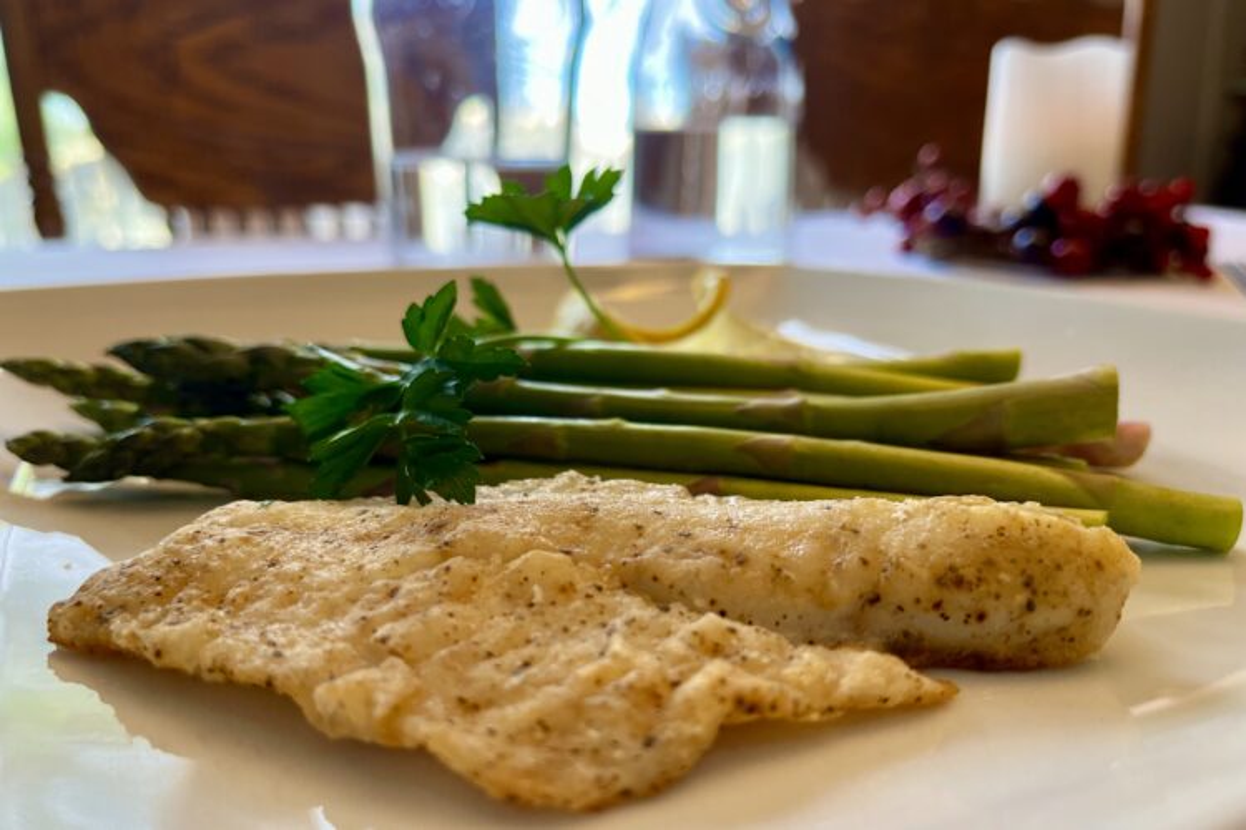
how wide the parsley sprig at [409, 400] is? (Unit: cm) 4.4
Of the asparagus spear at [582, 364] and the pan fried fish fillet at [469, 651], which is a longer way from the camera? asparagus spear
Longest side of the green asparagus stalk at [698, 458] — how long? (Unit: cm) 21.5
Please tell me how long the asparagus spear at [582, 364] is. (Unit: cm) 18.0
